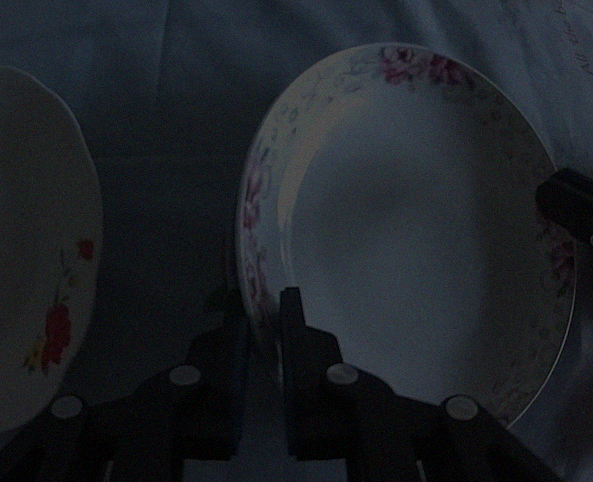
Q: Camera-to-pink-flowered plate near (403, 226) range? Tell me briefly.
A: I'd say 0.169m.
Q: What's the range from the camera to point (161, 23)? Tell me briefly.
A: Roughly 0.180m.
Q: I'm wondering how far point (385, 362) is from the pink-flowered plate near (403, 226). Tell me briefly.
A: About 0.060m apart.
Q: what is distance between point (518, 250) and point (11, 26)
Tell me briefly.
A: 0.323m
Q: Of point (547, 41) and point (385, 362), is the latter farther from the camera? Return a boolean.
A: False
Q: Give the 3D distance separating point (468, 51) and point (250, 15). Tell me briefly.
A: Estimated: 0.142m.
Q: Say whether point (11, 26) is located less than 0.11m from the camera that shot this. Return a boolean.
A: False
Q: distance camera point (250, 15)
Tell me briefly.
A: It's 0.189m away.
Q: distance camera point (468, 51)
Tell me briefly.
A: Approximately 0.212m.
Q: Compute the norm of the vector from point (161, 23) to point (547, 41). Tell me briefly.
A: Looks like 0.293m.
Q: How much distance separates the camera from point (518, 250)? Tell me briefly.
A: The camera is 0.175m from point (518, 250).
